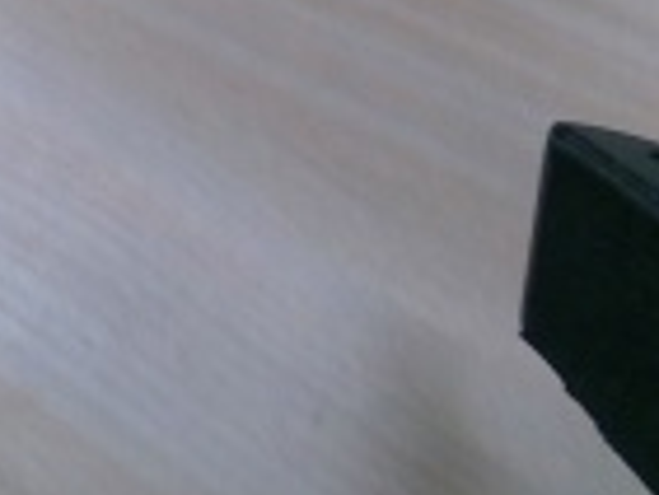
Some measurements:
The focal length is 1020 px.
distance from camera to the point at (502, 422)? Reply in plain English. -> The camera is 0.132 m from the point at (502, 422).
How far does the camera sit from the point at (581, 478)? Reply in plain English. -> 0.132 m or so.
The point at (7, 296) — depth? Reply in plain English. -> Approximately 0.126 m.
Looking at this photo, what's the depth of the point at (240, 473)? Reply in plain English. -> It's roughly 0.124 m from the lens.
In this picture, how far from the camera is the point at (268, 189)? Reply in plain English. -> Estimated at 0.138 m.
